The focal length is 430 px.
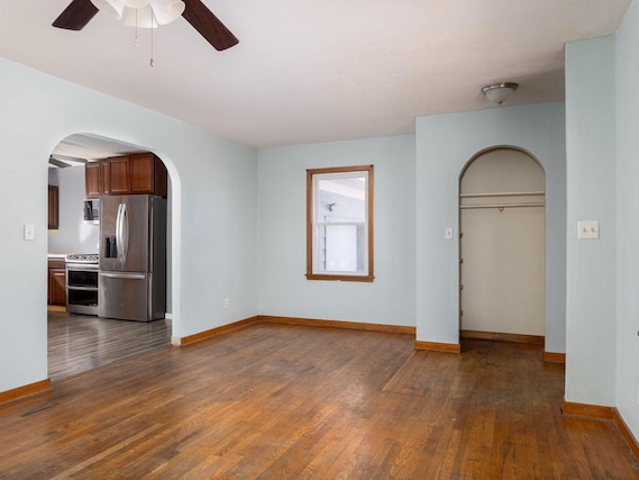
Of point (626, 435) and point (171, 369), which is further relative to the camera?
point (171, 369)

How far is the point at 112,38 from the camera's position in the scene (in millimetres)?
2836

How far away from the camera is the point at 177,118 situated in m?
4.75

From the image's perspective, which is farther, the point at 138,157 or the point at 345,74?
the point at 138,157

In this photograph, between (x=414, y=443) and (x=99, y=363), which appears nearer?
(x=414, y=443)

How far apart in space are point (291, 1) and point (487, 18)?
1190 millimetres

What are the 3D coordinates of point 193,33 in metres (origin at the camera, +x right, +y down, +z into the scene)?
(-0.80, -1.31, 2.74)

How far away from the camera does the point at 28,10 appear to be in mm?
2487

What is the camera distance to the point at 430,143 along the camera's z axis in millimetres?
4686

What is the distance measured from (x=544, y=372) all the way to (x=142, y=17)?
4.08 metres

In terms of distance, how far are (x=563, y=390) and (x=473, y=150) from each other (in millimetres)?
2427

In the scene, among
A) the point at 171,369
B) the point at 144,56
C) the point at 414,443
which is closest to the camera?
the point at 414,443

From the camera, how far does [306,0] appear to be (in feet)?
7.80

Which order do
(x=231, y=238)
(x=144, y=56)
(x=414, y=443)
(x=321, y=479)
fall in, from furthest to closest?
1. (x=231, y=238)
2. (x=144, y=56)
3. (x=414, y=443)
4. (x=321, y=479)

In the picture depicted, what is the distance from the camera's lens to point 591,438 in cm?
260

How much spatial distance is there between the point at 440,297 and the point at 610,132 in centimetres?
229

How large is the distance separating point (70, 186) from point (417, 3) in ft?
23.7

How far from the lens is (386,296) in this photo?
5.64m

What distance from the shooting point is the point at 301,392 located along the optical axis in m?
3.39

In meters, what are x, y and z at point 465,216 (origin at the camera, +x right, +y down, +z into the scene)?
(1.75, -0.28, 5.17)

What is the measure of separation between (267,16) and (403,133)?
3.22m

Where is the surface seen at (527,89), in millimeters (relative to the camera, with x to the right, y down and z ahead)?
(1871, -1355, 3886)

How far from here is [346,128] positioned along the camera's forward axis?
5.22m
